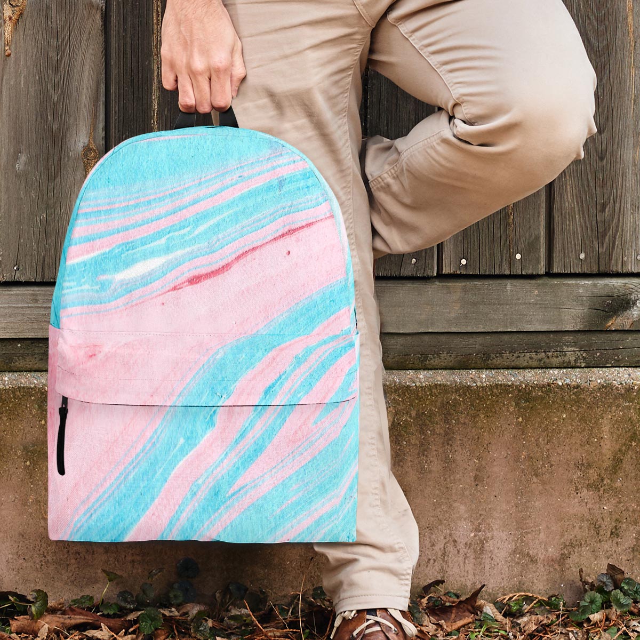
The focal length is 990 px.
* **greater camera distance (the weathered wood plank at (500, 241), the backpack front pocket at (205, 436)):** The weathered wood plank.
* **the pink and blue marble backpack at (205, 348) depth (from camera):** 101 cm.
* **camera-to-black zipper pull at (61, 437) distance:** 103 cm.
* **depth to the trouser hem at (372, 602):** 109 cm.
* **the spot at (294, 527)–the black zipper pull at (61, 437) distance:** 26 cm.
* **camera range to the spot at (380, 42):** 110 cm.
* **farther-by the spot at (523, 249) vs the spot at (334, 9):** 34 cm.
